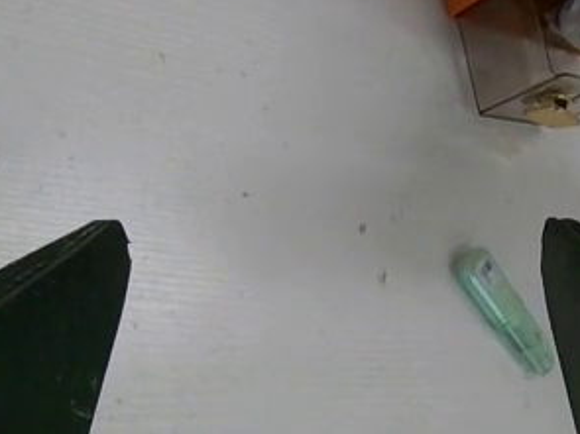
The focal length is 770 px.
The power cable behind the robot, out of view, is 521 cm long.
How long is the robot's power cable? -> The power cable is 521 cm long.
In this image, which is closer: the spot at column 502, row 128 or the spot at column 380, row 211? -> spot at column 380, row 211
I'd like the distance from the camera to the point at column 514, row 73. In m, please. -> 0.452
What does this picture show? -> A dark two-fingered gripper is over a scuffed white surface with a translucent green, elongated object at the right and a box with a gold-coloured metal part in the top right corner.
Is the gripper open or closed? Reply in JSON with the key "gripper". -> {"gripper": "open"}
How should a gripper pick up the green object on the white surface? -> Grip it gently across its narrow width, near the middle of its long body.
